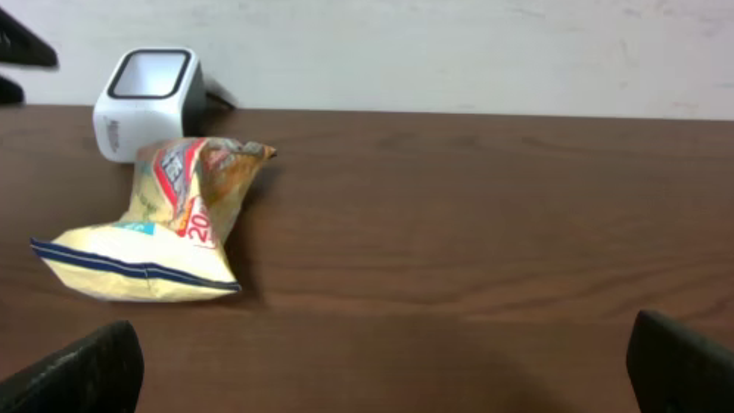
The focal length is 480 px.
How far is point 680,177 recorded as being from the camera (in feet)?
1.568

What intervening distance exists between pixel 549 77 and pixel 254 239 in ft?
1.366

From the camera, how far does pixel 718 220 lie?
414 mm

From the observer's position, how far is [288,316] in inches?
12.72

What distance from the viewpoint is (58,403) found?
72mm

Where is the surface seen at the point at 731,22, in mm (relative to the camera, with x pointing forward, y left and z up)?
(538, -428, 215)

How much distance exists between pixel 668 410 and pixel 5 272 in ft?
1.384

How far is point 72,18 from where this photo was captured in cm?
56.5

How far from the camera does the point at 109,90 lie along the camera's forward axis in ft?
1.587

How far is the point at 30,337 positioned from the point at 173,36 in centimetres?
39.2

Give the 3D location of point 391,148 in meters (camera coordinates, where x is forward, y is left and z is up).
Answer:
(0.527, -0.027, 0.065)

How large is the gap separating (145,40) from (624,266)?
57.1 cm

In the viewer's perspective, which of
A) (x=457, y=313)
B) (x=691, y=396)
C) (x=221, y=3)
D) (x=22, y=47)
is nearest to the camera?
(x=691, y=396)

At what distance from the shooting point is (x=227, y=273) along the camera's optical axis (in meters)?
0.294

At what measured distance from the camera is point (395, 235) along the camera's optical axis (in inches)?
15.59

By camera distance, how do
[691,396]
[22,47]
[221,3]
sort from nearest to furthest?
[691,396] < [22,47] < [221,3]

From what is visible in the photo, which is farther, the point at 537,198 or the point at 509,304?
the point at 537,198

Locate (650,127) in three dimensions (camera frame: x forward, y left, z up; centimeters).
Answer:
(57.8, -35.1, 9.8)

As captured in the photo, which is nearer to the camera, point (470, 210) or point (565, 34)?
point (470, 210)

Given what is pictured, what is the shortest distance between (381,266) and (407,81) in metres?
0.307

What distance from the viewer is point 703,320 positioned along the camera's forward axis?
0.317 metres

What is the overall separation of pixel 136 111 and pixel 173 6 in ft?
0.541

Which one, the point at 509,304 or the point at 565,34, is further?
the point at 565,34
